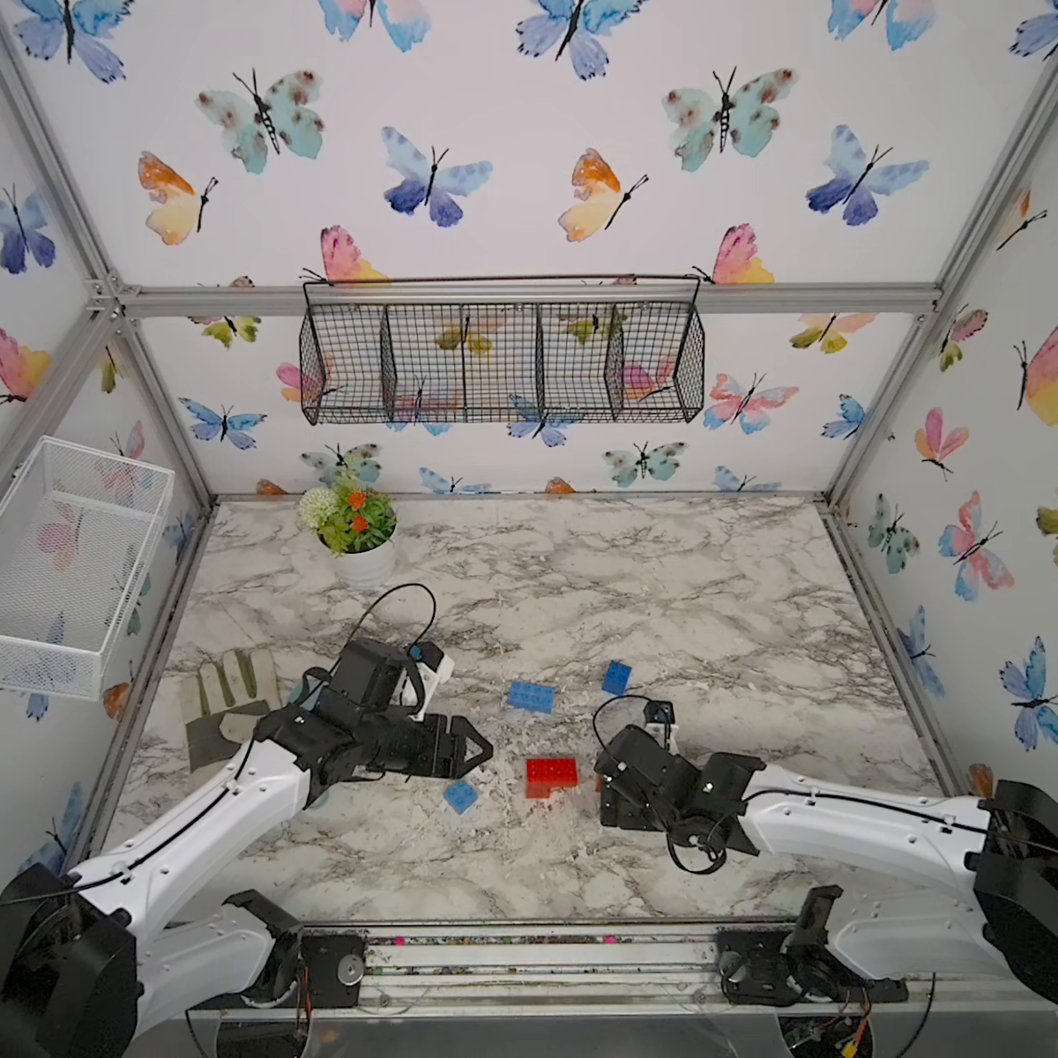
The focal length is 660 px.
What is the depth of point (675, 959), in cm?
76.8
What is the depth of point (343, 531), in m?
0.98
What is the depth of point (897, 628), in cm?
110.2
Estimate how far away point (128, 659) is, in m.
1.04
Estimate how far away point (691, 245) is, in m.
0.92
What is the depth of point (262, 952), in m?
0.62
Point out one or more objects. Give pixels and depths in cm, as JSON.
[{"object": "small blue lego brick", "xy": [462, 793], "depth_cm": 87.1}, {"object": "beige green work glove", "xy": [234, 695], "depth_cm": 96.8}, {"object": "white pot artificial plant", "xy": [359, 531], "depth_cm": 99.1}]
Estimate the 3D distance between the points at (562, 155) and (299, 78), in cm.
32.2
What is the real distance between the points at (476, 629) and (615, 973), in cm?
49.3
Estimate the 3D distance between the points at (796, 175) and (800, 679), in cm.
69.0
